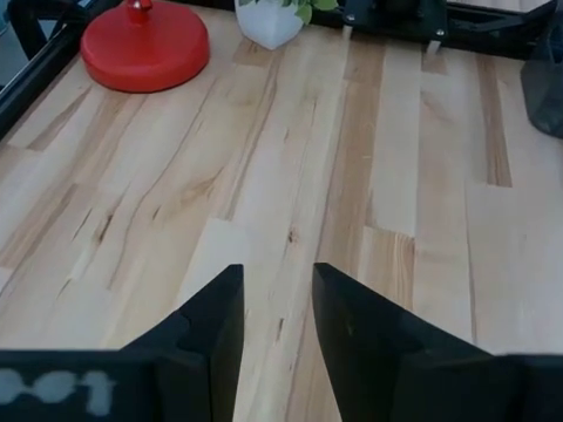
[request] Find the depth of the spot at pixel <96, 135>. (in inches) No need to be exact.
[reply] 15
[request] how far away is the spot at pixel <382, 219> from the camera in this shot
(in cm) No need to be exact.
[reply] 34
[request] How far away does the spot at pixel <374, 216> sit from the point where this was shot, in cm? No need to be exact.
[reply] 34
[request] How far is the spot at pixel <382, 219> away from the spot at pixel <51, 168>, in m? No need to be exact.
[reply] 0.31
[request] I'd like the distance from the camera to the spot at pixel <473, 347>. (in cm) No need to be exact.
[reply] 7
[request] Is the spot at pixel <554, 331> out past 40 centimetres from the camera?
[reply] No.
